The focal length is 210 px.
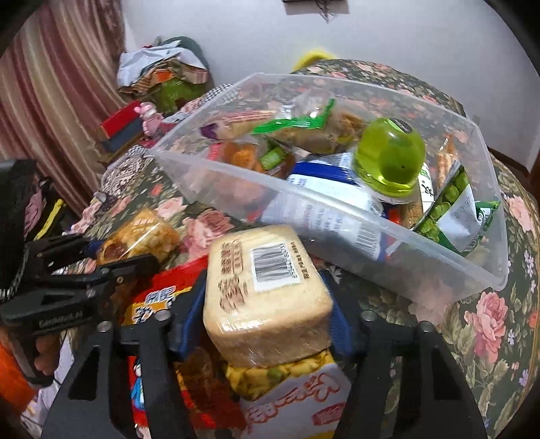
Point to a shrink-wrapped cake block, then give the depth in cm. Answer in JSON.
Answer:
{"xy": [267, 290], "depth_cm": 8.7}

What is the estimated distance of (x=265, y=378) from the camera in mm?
81

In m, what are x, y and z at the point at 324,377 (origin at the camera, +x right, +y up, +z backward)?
(0.029, -0.073, -0.077)

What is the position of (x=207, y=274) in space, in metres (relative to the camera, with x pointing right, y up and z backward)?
(-0.029, -0.026, -0.104)

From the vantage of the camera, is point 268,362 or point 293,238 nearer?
point 268,362

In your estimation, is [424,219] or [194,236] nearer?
[424,219]

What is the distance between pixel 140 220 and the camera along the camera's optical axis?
6.11 inches

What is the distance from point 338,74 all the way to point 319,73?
5.3 centimetres

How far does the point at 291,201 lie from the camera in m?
0.11

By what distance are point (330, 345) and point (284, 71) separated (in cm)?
162.1

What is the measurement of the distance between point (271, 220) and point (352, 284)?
7.2 centimetres

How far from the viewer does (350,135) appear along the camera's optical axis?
0.451ft

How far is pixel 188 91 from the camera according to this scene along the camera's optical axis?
1271 mm

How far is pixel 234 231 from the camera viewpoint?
0.17 meters

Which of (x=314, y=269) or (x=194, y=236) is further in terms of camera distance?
(x=194, y=236)

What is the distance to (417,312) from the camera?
4.17 inches

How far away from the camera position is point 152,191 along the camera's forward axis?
0.778 feet

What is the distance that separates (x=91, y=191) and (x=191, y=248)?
5.832ft
